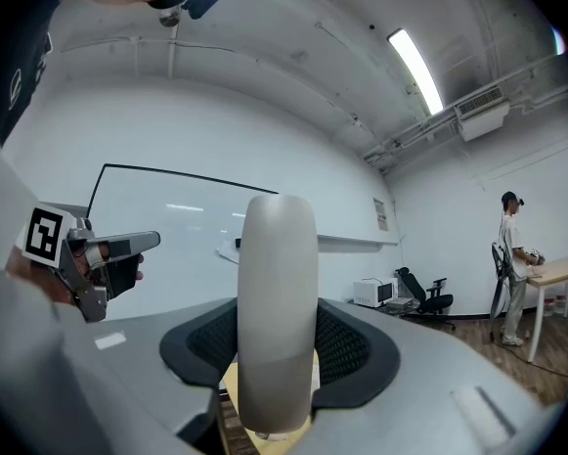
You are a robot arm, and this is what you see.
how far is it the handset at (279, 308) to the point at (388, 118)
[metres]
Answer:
3.089
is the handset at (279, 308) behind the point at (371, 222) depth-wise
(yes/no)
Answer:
no
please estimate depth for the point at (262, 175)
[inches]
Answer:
48.6
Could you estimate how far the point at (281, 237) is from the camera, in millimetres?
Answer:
84
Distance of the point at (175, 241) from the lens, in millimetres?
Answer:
691
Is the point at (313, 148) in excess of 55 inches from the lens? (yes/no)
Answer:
yes
